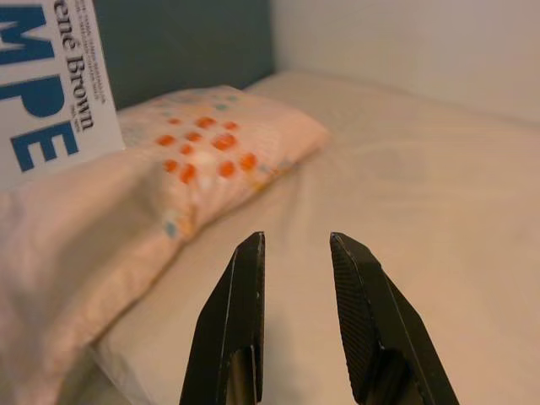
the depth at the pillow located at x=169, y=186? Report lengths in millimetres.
489

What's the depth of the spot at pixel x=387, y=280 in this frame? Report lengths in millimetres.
82

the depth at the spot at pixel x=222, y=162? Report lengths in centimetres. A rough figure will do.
53

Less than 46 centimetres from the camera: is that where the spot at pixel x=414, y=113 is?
no

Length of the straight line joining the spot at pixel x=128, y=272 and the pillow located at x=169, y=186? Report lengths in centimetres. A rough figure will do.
13

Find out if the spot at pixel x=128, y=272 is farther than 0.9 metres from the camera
no

